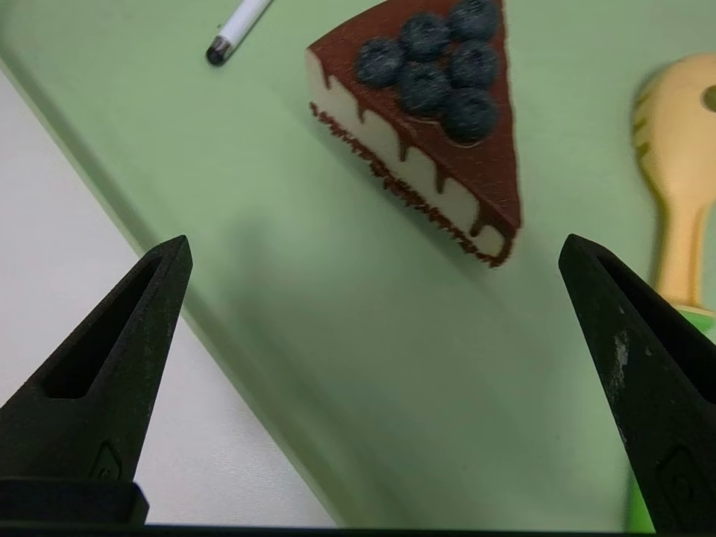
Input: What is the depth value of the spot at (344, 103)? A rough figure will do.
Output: 16 cm
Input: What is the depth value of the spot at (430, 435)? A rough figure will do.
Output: 17 cm
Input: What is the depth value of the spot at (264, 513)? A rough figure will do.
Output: 16 cm
